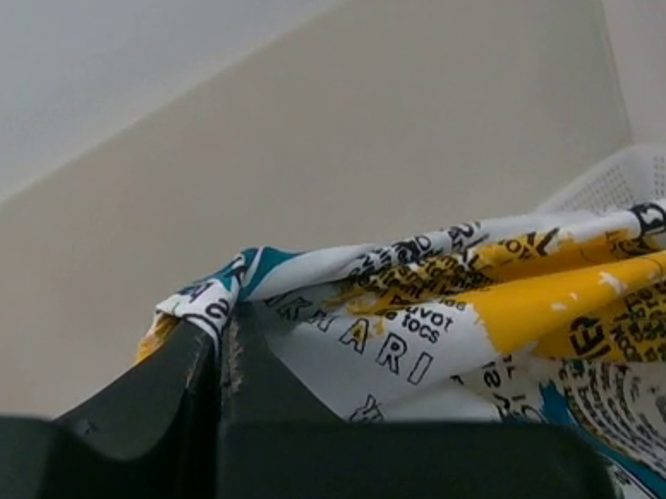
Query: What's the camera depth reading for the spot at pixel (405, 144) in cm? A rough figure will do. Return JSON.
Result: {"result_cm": 93}
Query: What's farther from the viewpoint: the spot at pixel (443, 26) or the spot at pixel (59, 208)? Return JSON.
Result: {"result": "spot at pixel (443, 26)"}
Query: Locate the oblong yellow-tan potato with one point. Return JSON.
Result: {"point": null}
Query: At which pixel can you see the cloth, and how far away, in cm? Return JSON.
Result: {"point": [508, 304], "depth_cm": 15}
